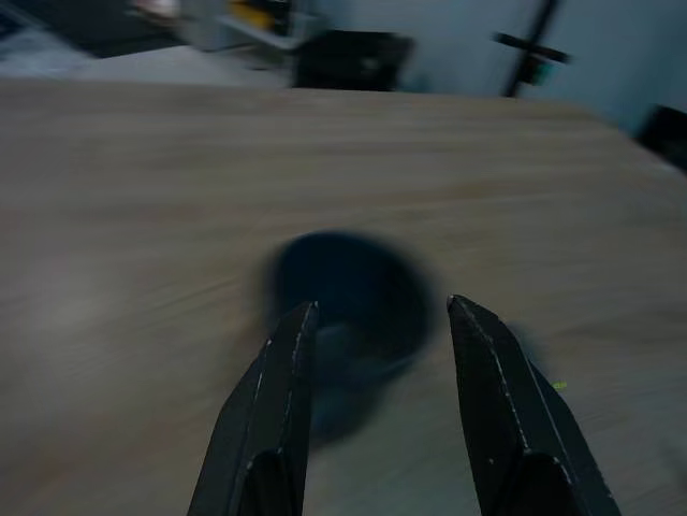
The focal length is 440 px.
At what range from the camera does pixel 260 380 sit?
0.264ft

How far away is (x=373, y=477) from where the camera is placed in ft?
0.659

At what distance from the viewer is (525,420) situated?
2.68 inches

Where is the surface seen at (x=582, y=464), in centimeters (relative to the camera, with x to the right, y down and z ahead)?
(3.4, 3.0, 6.4)

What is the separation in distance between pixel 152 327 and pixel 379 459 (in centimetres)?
14.0

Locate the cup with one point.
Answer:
[355,300]

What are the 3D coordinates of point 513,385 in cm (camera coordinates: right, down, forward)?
(2.8, 2.1, 7.3)

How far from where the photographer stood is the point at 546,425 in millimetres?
68

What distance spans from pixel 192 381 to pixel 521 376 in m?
0.190

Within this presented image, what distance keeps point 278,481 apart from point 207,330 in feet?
0.631

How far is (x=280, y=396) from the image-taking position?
0.072 meters

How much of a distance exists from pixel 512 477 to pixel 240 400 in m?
0.046

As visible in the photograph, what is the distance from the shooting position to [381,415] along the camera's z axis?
0.219 meters

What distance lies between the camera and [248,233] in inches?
12.30

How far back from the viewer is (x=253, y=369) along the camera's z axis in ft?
0.283
